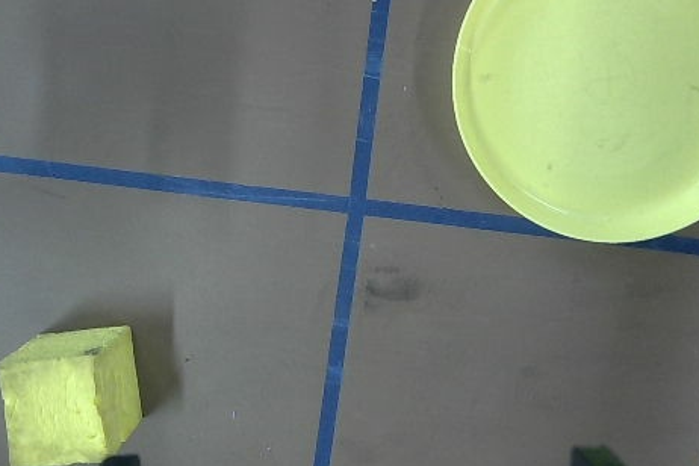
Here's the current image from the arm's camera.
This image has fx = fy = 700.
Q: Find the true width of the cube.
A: 7.8 cm
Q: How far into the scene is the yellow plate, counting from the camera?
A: 39.8 cm
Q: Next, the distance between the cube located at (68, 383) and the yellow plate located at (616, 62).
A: 35.5 cm
